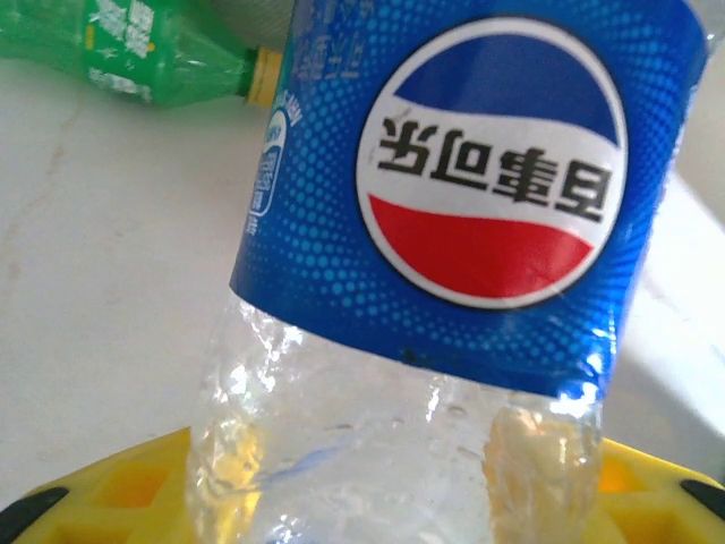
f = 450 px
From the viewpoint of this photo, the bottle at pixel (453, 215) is 6.3 centimeters away.
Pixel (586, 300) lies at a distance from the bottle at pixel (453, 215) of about 2.2 centimeters.
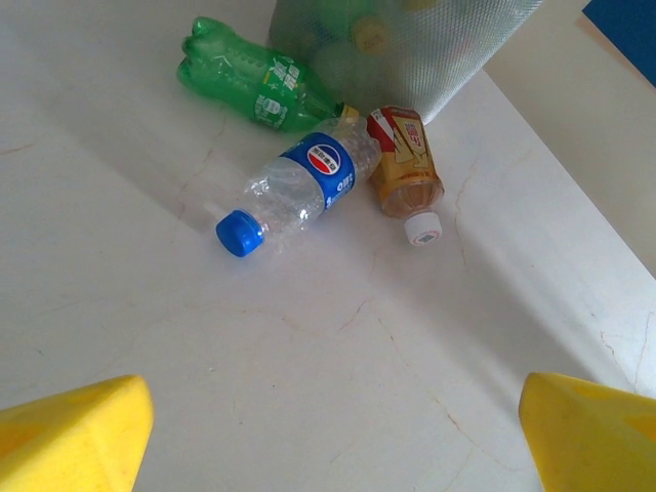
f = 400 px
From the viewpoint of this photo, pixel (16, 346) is 21.5 centimeters away.
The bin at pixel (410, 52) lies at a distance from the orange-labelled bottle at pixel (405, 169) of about 10.2 centimeters.
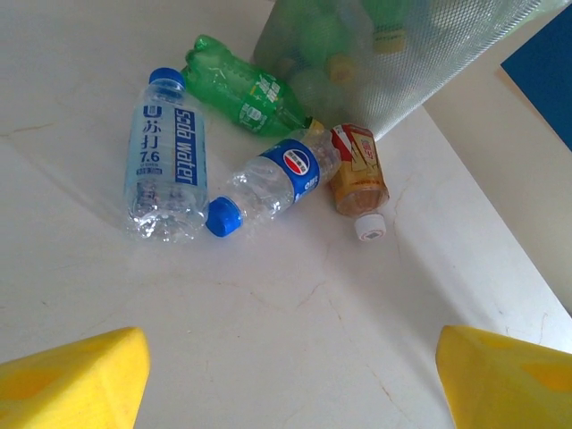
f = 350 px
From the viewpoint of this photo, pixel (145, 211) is 23.5 centimeters away.
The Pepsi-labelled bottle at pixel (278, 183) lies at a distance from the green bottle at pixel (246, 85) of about 11.6 centimeters.
